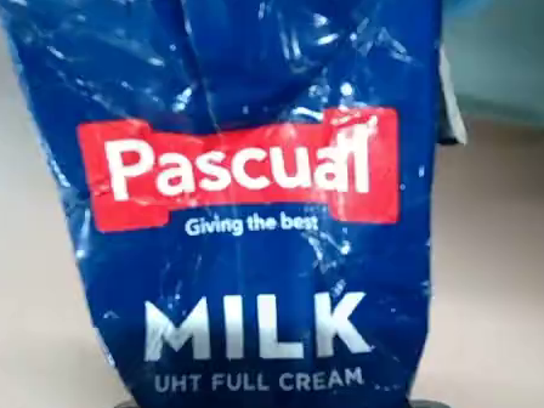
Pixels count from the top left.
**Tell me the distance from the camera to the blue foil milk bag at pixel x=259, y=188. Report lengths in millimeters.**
78

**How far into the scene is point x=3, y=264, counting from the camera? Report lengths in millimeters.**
402

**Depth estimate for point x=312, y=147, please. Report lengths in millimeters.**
74

